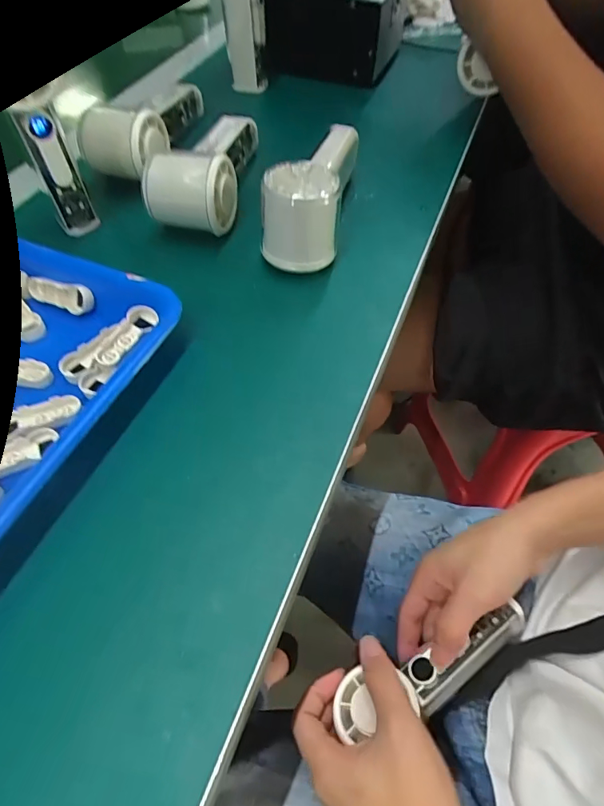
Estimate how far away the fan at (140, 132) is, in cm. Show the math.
Opposite edges: (76, 141), (204, 110)
Actual span ≈ 12.5 cm
Span in pixels = √((204 − 76)² + (141 − 110)²) = 132 px
Focal length ≈ 460 px
Distance = focal length × actual span ÷ span in pixels = 460 × 12.5 ÷ 132 = 43.6 cm
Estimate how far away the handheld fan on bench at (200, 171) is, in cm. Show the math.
Opposite edges: (226, 114), (190, 230)
Actual span ≈ 10.4 cm
Span in pixels = √((226 − 190)² + (230 − 114)²) = 121 px
Distance = focal length × actual span ÷ span in pixels = 460 × 10.4 ÷ 121 = 39.5 cm
